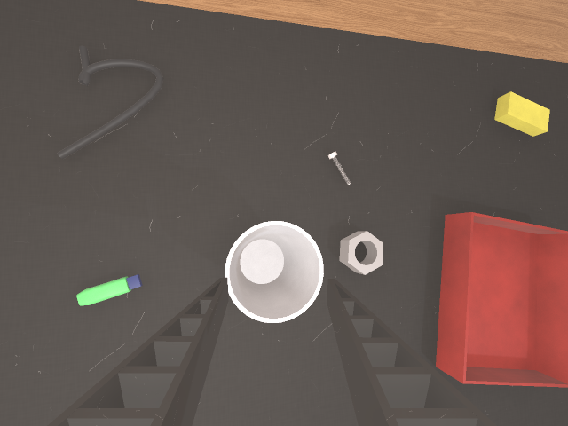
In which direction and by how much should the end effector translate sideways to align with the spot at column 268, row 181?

0.4 in to the left

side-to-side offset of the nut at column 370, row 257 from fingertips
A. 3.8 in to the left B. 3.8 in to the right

B. 3.8 in to the right

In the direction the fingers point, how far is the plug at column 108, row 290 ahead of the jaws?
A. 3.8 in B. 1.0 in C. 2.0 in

C. 2.0 in

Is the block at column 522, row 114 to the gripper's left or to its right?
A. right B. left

A. right

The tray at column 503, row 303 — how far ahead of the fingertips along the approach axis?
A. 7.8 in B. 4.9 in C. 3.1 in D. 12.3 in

B. 4.9 in

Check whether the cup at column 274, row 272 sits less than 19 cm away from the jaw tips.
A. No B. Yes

B. Yes

